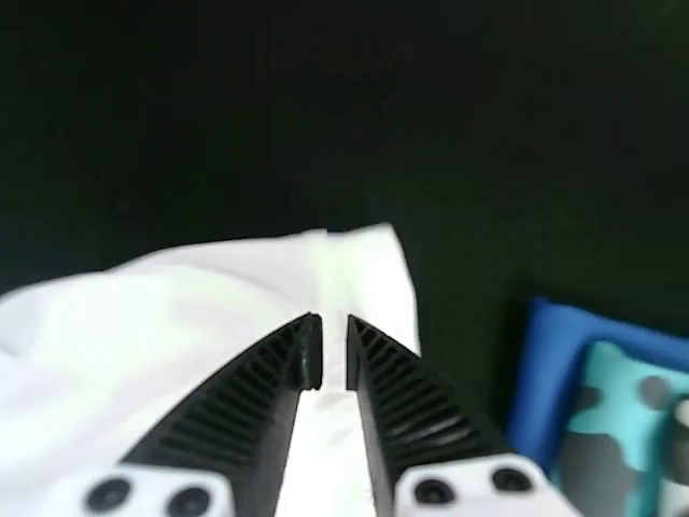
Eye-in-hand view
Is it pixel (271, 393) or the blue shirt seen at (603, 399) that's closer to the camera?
Pixel (271, 393) is closer.
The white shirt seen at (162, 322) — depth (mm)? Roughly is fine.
I'd say 153 millimeters.
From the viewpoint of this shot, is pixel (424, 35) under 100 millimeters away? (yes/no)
No
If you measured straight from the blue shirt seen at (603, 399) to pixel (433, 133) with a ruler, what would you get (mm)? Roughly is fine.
Close to 99 millimeters.
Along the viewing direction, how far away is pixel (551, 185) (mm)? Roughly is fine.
Estimated at 174 millimeters.
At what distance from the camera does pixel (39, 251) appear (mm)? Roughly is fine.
160 millimeters, roughly.
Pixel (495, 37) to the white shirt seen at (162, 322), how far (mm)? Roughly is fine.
The distance is about 152 millimeters.
